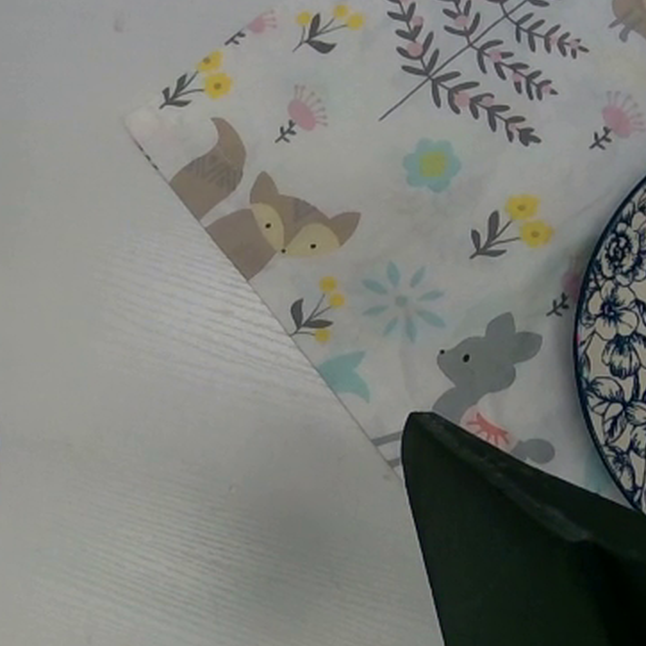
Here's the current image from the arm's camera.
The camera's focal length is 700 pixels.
Based on the image, should the gripper go right or left to steer clear of the cloth at column 411, row 150?
[A] left
[B] right
[A]
Picture the gripper moving 4 inches forward the way it points: would its fingertips end up short of the cloth at column 411, row 150?
[A] No
[B] Yes
[B]
